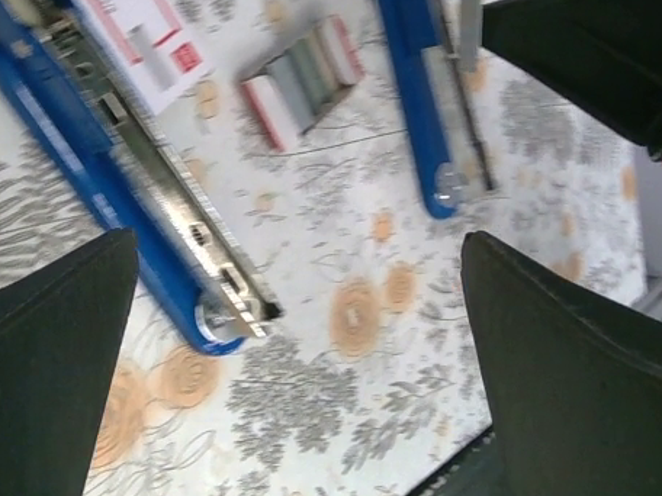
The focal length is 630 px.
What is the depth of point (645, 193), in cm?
74.8
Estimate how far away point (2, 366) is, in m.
0.08
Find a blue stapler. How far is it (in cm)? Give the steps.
Pixel: (77, 105)
Endpoints: (5, 94), (90, 36)
Span in the image = √((90 - 5)² + (94 - 36)²) = 103 px
Physical span ≈ 3.4 cm
Depth = focal length × physical span / span in the image = 630 × 3.4 / 103 = 20.8 cm
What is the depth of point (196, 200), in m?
0.23
